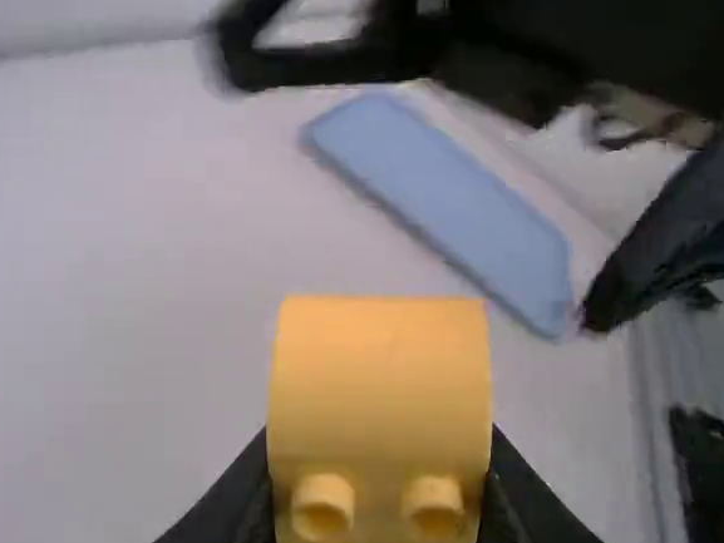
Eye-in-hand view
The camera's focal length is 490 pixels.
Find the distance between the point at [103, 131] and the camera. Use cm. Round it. 43 centimetres.
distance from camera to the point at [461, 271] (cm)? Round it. 58 centimetres.
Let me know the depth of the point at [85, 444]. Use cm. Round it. 26 centimetres.
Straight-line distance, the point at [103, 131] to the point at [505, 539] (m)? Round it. 0.47 metres.
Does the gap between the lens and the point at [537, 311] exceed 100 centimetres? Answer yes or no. No.
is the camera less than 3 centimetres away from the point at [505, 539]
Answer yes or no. No.
